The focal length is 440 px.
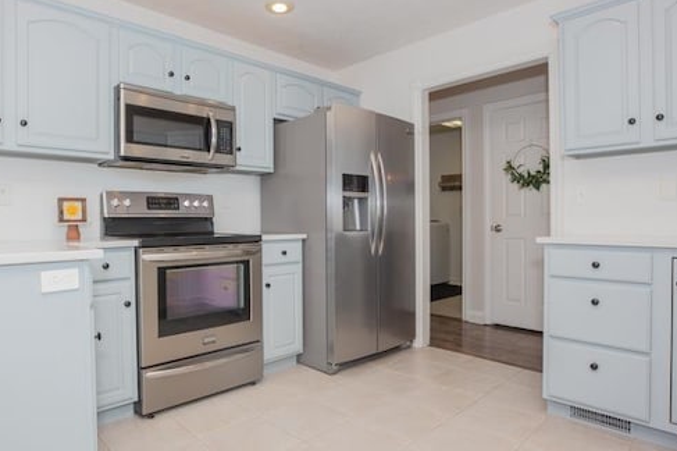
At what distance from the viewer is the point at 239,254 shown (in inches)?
101

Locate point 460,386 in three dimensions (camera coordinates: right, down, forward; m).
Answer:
(0.74, 0.98, 2.77)

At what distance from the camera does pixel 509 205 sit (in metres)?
4.35

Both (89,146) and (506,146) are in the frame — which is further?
(506,146)

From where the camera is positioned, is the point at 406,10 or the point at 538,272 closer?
the point at 406,10

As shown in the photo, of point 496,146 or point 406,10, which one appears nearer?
point 406,10

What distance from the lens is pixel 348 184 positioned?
2971 millimetres

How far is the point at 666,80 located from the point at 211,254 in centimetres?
247

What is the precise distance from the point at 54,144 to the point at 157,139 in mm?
532

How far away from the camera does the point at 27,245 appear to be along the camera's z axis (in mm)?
1742

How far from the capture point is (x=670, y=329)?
6.74 feet

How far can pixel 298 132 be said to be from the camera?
9.98 ft

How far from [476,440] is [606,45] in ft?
6.93

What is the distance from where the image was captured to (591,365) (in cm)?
224

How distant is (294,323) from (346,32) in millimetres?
2158

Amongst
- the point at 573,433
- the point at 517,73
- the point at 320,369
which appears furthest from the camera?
the point at 517,73

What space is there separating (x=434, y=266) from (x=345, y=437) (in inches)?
185

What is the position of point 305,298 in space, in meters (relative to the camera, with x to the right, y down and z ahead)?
(-0.24, 0.51, 3.04)

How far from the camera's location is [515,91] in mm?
4258

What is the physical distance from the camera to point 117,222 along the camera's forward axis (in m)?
2.47

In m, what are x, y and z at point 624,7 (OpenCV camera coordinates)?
(1.45, -1.11, 2.40)

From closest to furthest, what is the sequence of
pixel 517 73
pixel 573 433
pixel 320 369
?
pixel 573 433 < pixel 320 369 < pixel 517 73

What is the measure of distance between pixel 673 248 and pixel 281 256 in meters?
2.01
